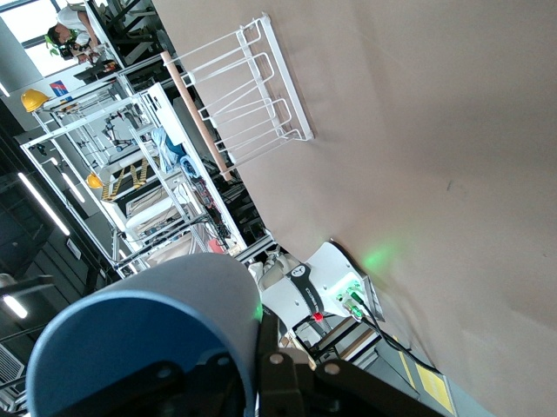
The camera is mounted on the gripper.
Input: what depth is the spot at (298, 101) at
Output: ~24.5 inches
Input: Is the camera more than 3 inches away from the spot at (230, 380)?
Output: yes
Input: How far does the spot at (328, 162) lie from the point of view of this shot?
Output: ~26.2 inches
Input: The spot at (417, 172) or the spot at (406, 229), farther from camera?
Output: the spot at (406, 229)
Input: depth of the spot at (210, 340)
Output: ~7.8 inches
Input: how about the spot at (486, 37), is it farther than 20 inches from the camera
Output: no
